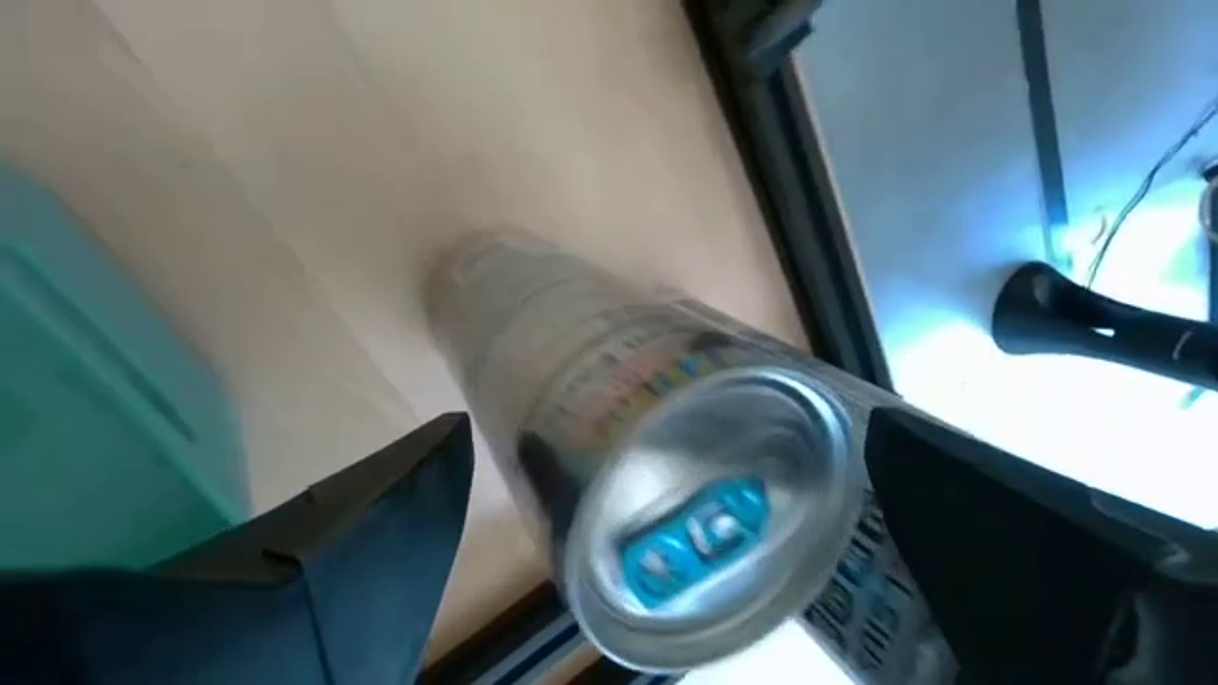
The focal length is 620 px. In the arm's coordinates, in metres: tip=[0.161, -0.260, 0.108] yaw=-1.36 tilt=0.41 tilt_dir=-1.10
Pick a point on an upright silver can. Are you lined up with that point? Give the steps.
Upright silver can: pixel (569, 362)
Spot straight below the gripper: (670, 446)
Offset right in the picture ≈ -0.017 m
Offset up in the picture ≈ 0.016 m
Picture right, in the arm's axes = (cos(yaw), sin(yaw)) = (cos(-1.36), sin(-1.36)) = (0.209, -0.978)
Picture up, in the arm's axes = (-sin(yaw), cos(yaw)) = (0.978, 0.209)
Move = offset right · picture right + offset up · picture up = -0.017 · (0.209, -0.978) + 0.016 · (0.978, 0.209) = (0.012, 0.020) m
Goal = tip + move = (0.161, -0.260) + (0.012, 0.020) = (0.173, -0.240) m
Distance to move = √(0.012² + 0.020²) = 0.023 m
Lined up (within 0.02 m)? 0.023 ≥ 0.02, so no
